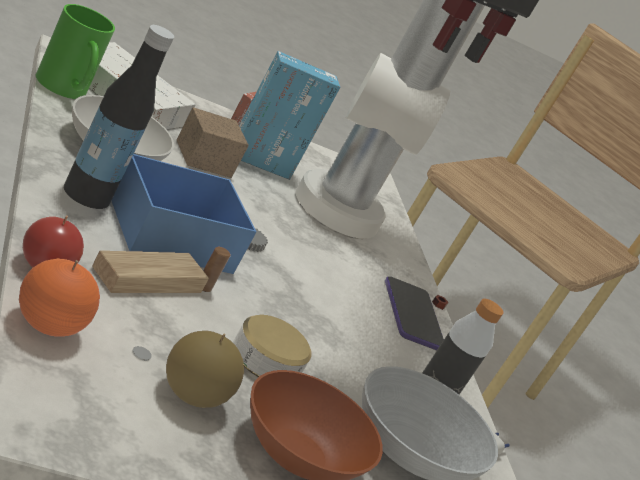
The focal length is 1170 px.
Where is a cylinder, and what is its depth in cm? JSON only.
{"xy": [215, 267], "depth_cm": 136.1}
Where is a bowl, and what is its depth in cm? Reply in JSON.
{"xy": [427, 425], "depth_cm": 134.8}
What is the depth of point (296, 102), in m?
1.703
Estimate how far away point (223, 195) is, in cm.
150.6
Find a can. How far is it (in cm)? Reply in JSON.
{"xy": [271, 345], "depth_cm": 127.9}
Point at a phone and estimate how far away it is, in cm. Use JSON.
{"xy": [414, 313], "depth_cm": 157.5}
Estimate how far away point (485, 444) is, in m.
1.316
